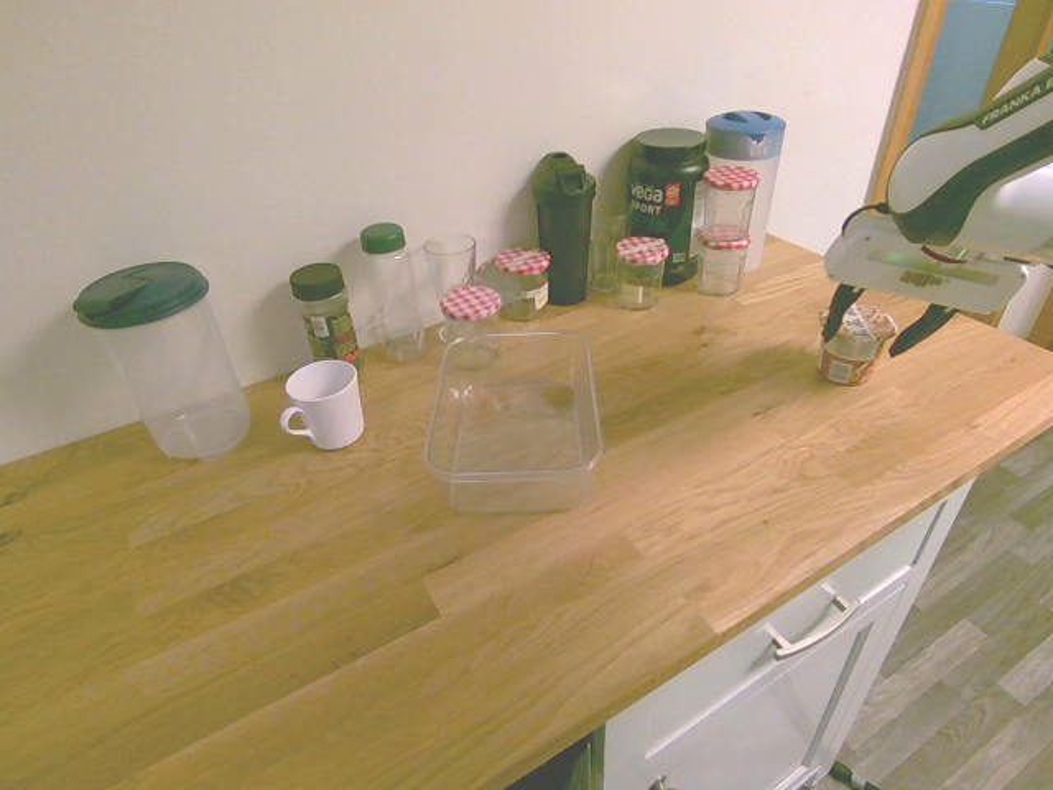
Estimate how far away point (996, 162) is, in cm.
46.1
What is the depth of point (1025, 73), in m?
0.550
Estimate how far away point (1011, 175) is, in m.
0.465
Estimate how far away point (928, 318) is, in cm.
74.8
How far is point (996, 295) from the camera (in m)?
0.700
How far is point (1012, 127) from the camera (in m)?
0.450
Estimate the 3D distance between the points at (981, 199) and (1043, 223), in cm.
6.1
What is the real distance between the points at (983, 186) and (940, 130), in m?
0.066
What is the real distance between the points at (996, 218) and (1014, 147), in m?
0.078
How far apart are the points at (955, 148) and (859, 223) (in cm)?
18.5
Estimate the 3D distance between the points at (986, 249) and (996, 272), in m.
0.179
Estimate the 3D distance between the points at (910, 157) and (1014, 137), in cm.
9.2
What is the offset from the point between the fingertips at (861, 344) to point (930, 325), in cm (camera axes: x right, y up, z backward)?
5.2, 1.9, 5.6
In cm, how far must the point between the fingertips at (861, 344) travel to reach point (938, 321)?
8.7
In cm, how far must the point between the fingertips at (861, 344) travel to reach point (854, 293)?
9.8
